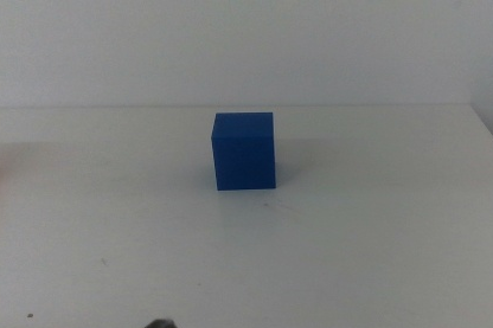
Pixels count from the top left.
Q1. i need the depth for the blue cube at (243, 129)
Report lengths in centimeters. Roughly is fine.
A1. The camera is 45 cm from the blue cube at (243, 129).

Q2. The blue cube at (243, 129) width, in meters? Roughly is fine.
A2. 0.05 m

